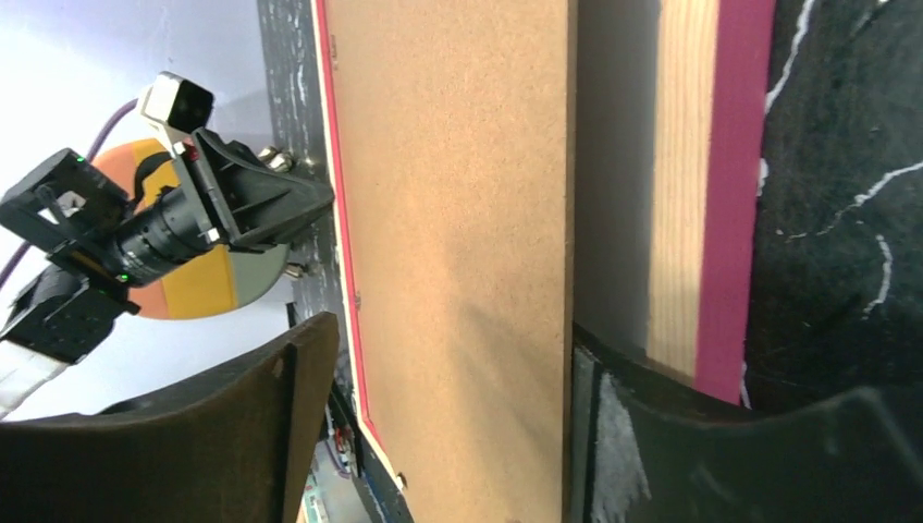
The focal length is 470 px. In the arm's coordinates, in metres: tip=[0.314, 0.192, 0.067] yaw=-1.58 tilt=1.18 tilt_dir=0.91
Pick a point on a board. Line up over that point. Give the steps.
Board: pixel (446, 73)
Going straight down, the gripper lands at: (512, 307)
Error right in the image ≈ -0.057 m
Error up in the image ≈ 0.081 m
Image right, in the arm's axes = (cos(yaw), sin(yaw)) = (cos(-1.58), sin(-1.58)) = (-0.009, -1.000)
Image up, in the arm's axes = (-sin(yaw), cos(yaw)) = (1.000, -0.009)
Move = error right × image right + error up × image up = -0.057 × (-0.009, -1.000) + 0.081 × (1.000, -0.009) = (0.082, 0.056) m
Goal = tip + move = (0.314, 0.192) + (0.082, 0.056) = (0.396, 0.248) m
Length of the move = √(0.082² + 0.056²) = 0.099 m
Lined up before moving (within 0.02 m)? 0.099 ≥ 0.02, so no
